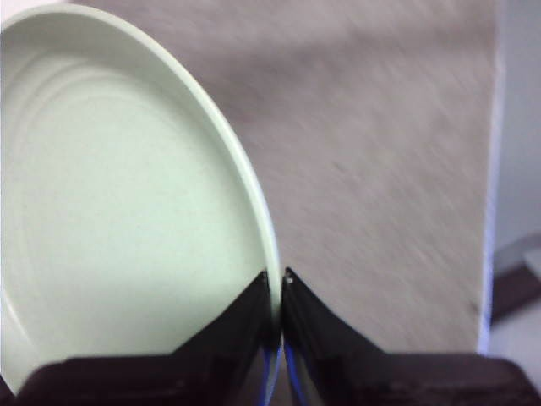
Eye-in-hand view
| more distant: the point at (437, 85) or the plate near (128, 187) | the point at (437, 85) |
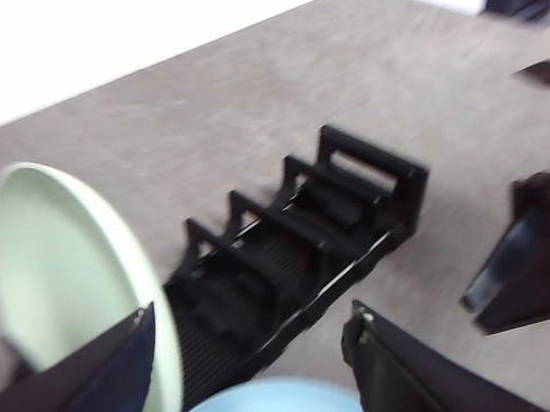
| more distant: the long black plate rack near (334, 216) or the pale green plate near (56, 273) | the long black plate rack |
